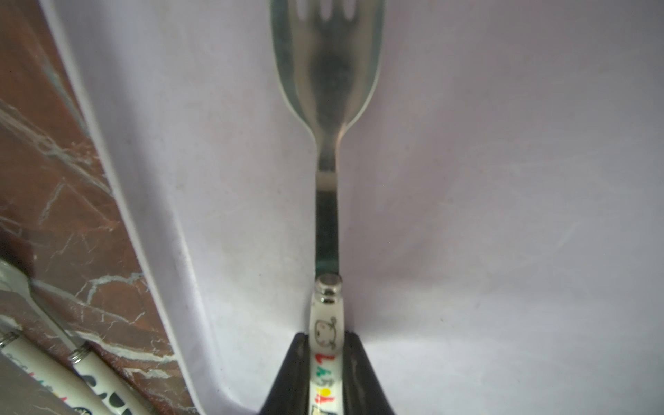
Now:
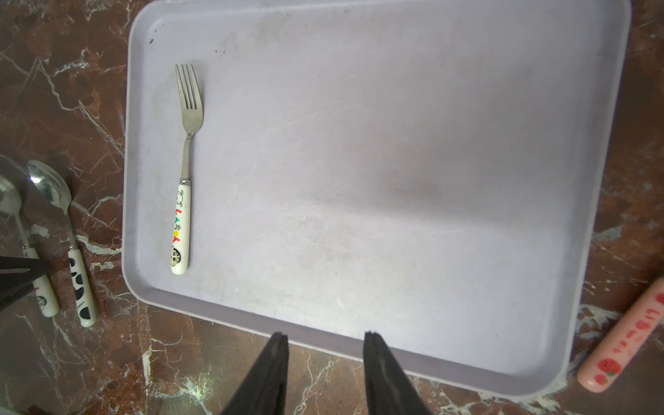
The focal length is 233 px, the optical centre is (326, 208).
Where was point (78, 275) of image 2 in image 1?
[111, 395]
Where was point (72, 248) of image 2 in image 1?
[76, 354]
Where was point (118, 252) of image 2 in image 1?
[171, 360]
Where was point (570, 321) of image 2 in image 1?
out of view
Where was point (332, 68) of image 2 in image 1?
out of view
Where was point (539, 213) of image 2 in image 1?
out of view
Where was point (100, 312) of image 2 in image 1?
out of view
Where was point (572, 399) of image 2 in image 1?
out of view
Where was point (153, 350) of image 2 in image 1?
out of view
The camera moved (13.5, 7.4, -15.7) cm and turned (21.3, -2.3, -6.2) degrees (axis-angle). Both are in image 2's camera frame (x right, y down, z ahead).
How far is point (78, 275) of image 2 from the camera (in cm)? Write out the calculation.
Match in image 1: (111, 395)
Lens distortion: small, but non-square pixels can throw off triangulation
Estimated depth ≈ 26.3 cm
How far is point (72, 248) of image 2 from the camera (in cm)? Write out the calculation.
Match in image 1: (76, 354)
Lens distortion: small, but non-square pixels can throw off triangulation
Estimated depth ≈ 26.9 cm
